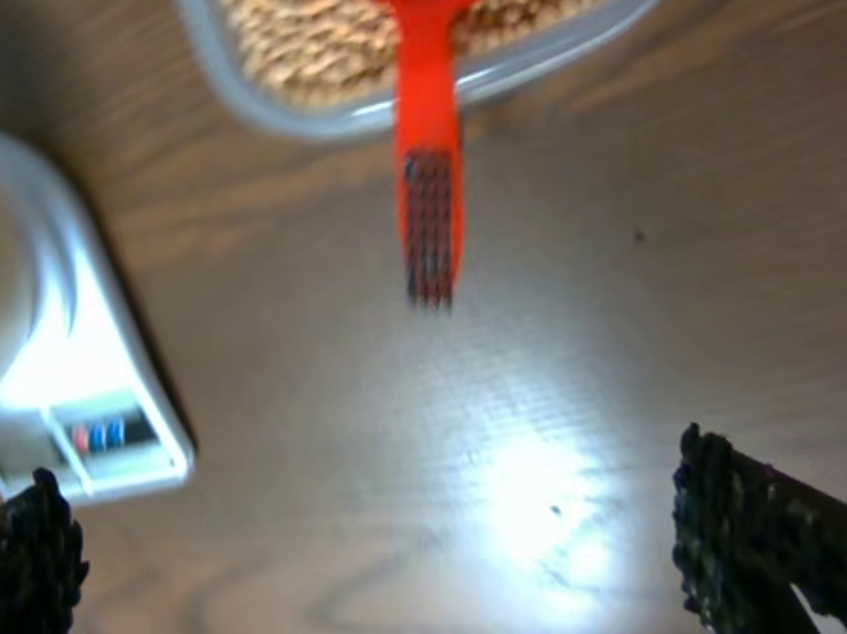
Is the white scale at x=80, y=419 found on the right side of the jaws from the camera's view? Write 1 for yes and 0 for no. -> 0
Does the TCP fall short of the white scale at x=80, y=419 after 0.4 metres along its heading? Write 1 for yes and 0 for no. -> 0
